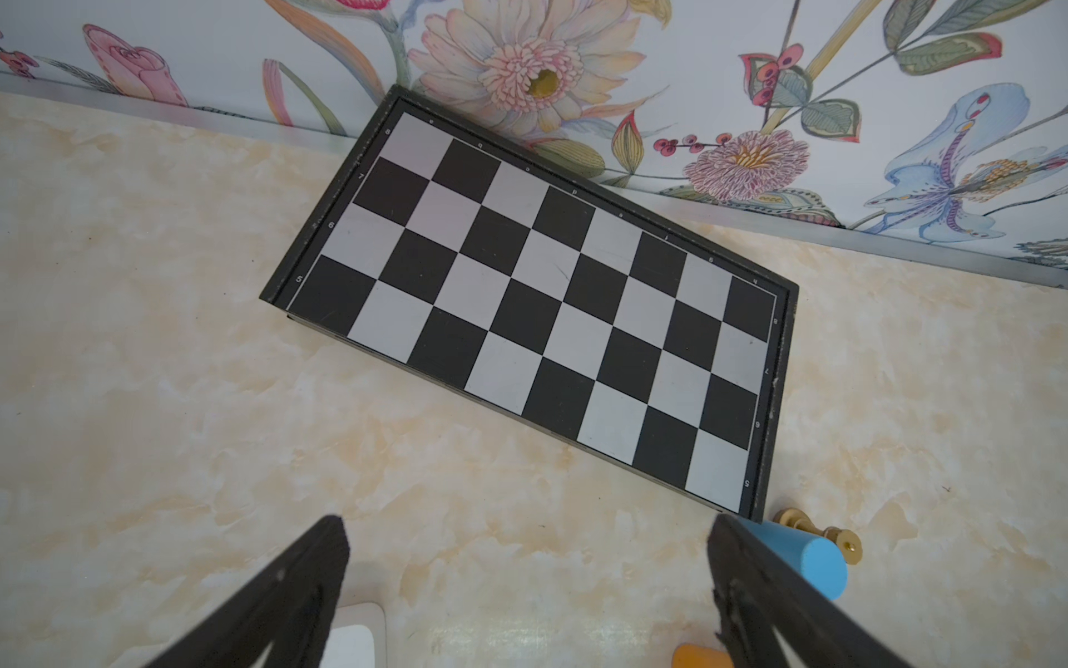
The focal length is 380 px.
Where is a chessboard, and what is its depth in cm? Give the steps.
Position in the image: (549, 301)
Edge pixels: (326, 193), (779, 401)
Span in pixels = √((779 − 326)² + (401 − 193)²) = 498 px
True span ≈ 31.3 cm
Distance from the camera = focal length × true span / span in pixels = 380 × 31.3 / 498 = 23.9 cm
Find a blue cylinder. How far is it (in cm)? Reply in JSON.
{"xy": [820, 563], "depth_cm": 20.6}
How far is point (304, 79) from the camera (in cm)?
25.6
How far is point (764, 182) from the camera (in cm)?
31.7
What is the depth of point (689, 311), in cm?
25.2
